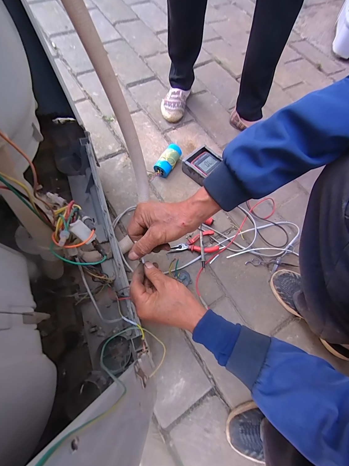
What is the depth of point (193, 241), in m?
0.571
